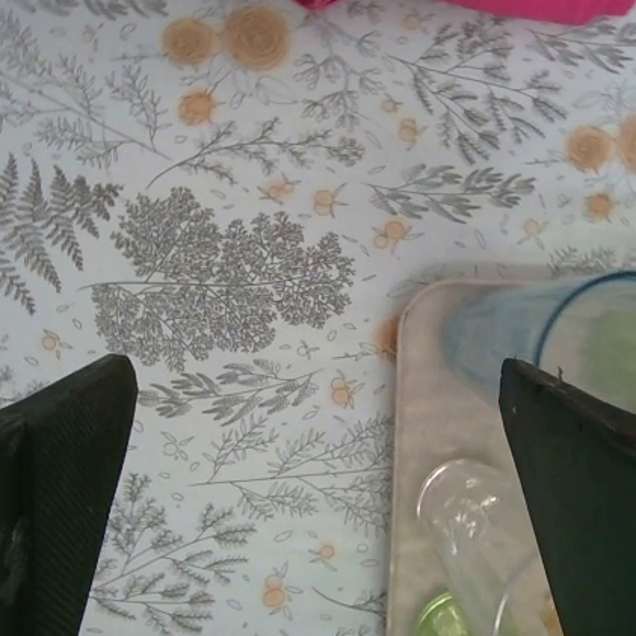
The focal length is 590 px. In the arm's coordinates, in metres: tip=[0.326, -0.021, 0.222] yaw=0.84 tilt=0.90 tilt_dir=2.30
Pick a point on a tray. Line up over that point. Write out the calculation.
Tray: pixel (444, 422)
Where the gripper would land: (272, 334)
Offset right in the image ≈ 0.108 m
Offset up in the image ≈ -0.056 m
Image right, in the arm's axes = (cos(yaw), sin(yaw)) = (cos(0.84), sin(0.84)) = (0.667, 0.745)
Image up, in the arm's axes = (-sin(yaw), cos(yaw)) = (-0.745, 0.667)
Move = offset right × image right + offset up × image up = 0.108 × (0.667, 0.745) + (-0.056) × (-0.745, 0.667) = (0.114, 0.043) m
Target = tip + move = (0.326, -0.021) + (0.114, 0.043) = (0.440, 0.022) m
Length of the move = √(0.114² + 0.043²) = 0.122 m
Lined up before the move (within 0.02 m)? 0.122 ≥ 0.02, so no
